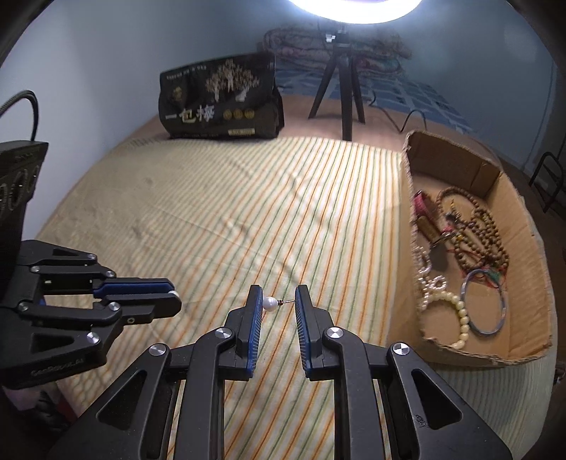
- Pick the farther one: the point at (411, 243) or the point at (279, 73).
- In terms of distance to the camera, between the point at (411, 243) and the point at (279, 73) the larger belongs to the point at (279, 73).
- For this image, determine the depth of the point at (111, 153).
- The distance from the camera to the point at (111, 153) is 38.8 cm.
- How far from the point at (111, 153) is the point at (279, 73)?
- A straight line from the point at (279, 73) to the point at (111, 153) would be 82.4 cm long.
